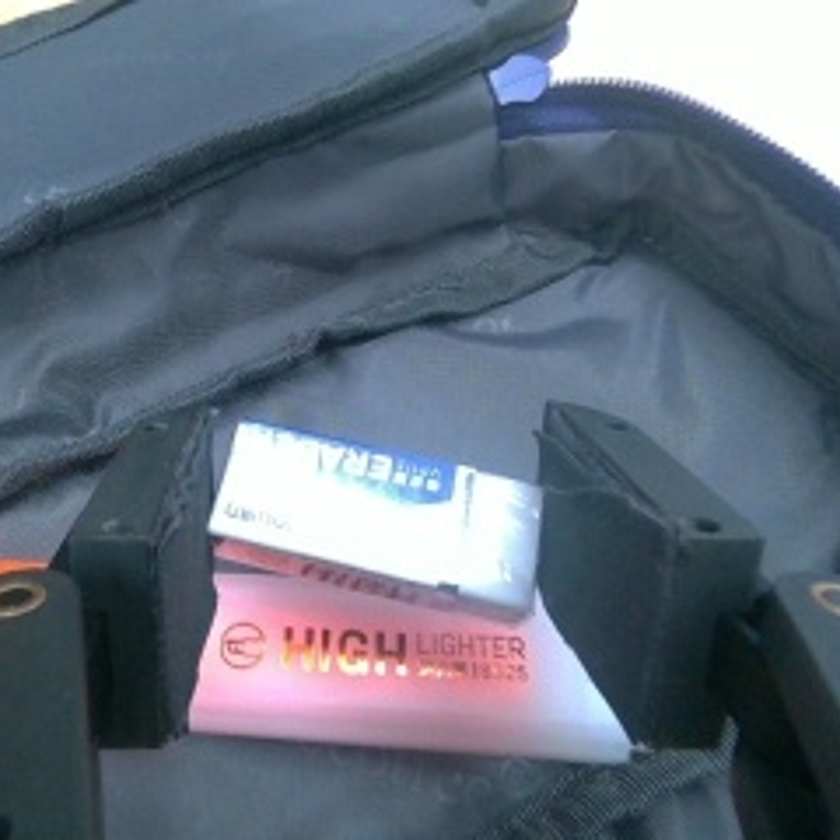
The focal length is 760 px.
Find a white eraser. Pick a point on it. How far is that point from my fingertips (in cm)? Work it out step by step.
Where the fingertips would meet: at (370, 463), depth ≈ 11.2 cm
White eraser: at (390, 523), depth ≈ 8.6 cm
Forward = object depth - fingertip depth = 8.6 - 11.2 = -2.6 cm
Right of the fingertips ≈ 0.0 cm
Down from the fingertips ≈ 0.5 cm
Distance = √(forward² + right² + down²) = √((-2.6)² + 0.0² + 0.5²) = 2.6 cm
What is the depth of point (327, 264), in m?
0.162
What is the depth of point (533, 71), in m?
0.157
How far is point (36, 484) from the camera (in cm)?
14.3
